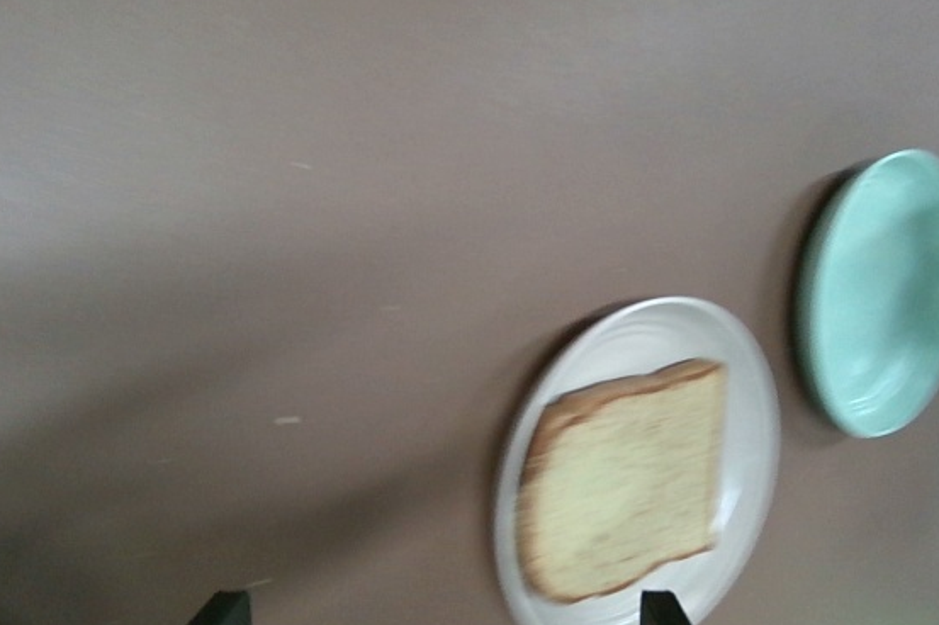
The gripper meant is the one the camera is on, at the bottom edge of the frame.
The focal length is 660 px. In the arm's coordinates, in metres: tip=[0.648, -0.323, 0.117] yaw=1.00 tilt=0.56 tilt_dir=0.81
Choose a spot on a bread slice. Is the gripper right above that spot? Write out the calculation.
Bread slice: pixel (617, 496)
Spot straight below the gripper: (304, 460)
Offset right in the picture: about 0.159 m
Offset up in the picture: about -0.050 m
Picture right, in the arm's axes = (cos(yaw), sin(yaw)) = (cos(1.00), sin(1.00)) = (0.540, 0.841)
Picture up, in the arm's axes = (-sin(yaw), cos(yaw)) = (-0.841, 0.540)
Move = offset right * picture right + offset up * picture up = 0.159 * (0.540, 0.841) + (-0.050) * (-0.841, 0.540) = (0.128, 0.107) m
New position = tip + move = (0.648, -0.323) + (0.128, 0.107) = (0.776, -0.216) m
Distance to move = sqrt(0.128^2 + 0.107^2) = 0.167 m
Lined up (within 0.02 m)? 0.167 >= 0.02, so no
